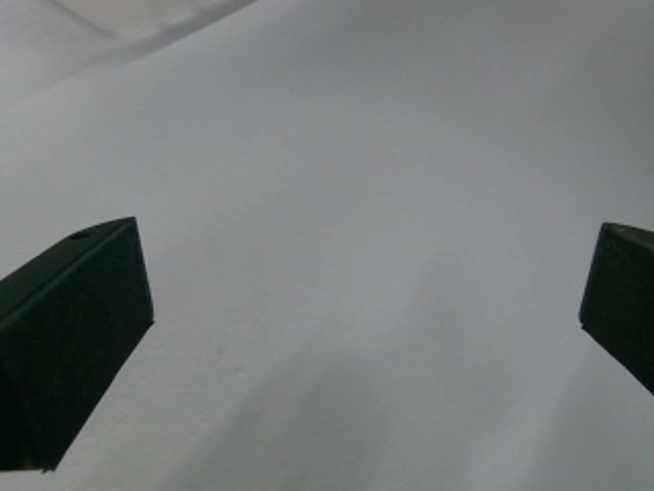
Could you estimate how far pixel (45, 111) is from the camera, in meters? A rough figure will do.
0.22 m
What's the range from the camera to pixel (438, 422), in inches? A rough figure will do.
5 in
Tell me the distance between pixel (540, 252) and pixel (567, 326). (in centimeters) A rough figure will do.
3 cm
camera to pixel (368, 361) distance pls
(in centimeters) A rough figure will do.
14 cm
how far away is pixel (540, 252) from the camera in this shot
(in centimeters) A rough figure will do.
17 cm
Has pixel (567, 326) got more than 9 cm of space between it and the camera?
yes
